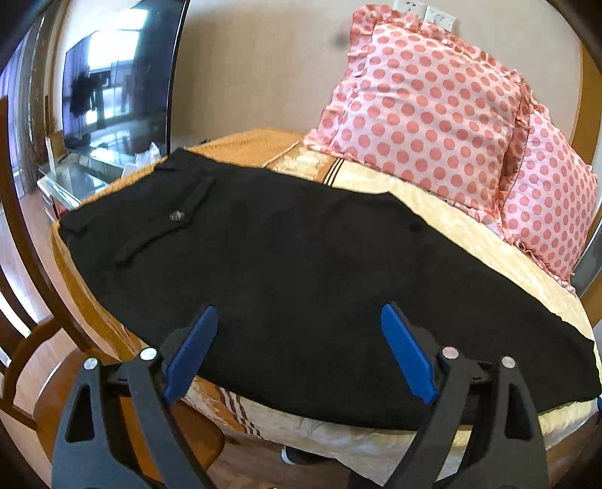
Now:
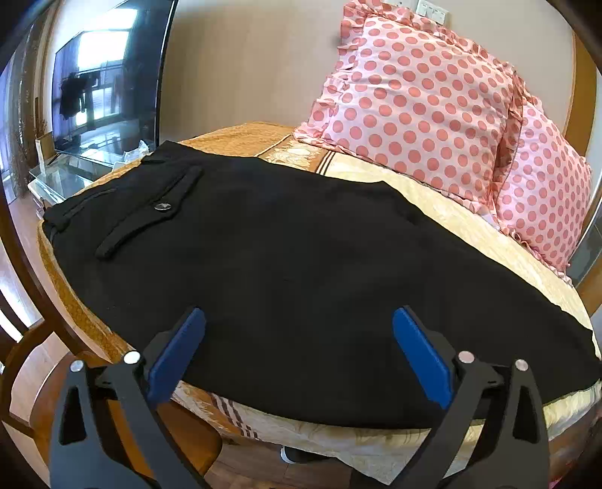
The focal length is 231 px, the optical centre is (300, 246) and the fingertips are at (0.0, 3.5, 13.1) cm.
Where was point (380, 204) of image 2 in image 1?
[384, 214]
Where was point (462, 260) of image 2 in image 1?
[461, 268]
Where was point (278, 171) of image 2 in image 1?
[286, 182]
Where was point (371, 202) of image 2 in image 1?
[375, 213]
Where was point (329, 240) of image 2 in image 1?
[334, 251]
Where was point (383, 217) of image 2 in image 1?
[386, 228]
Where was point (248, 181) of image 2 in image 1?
[257, 191]
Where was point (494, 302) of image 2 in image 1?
[492, 311]
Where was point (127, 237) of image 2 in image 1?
[143, 245]
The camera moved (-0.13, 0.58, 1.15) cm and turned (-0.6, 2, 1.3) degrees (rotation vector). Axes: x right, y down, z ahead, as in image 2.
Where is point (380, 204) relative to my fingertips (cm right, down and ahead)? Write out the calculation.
Match in image 1: (384, 214)
Lens distortion: small
With the camera's turn undone = (384, 214) rotated by (0.6, -2, -1.3) degrees = (374, 210)
Parallax in x = 374 - 380 = -6 px, too small to triangulate
Depth ~ 24.6 cm
Right of the camera ~ 9.0 cm
Down from the camera ~ -4.7 cm
Offset = (right, down, depth) - fingertips = (9.0, -4.7, 24.6) - (0.0, 3.5, 13.1) = (9.0, -8.2, 11.5) cm
Between the fingers? no
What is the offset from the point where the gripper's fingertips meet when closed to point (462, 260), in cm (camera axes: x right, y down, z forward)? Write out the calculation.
Match in image 1: (461, 268)
Lens distortion: too large to triangulate
Depth ~ 21.0 cm
Right of the camera ~ 17.9 cm
Down from the camera ~ 1.6 cm
Offset = (right, down, depth) - fingertips = (17.9, 1.6, 21.0) - (0.0, 3.5, 13.1) = (17.9, -1.9, 7.9) cm
Between the fingers? no
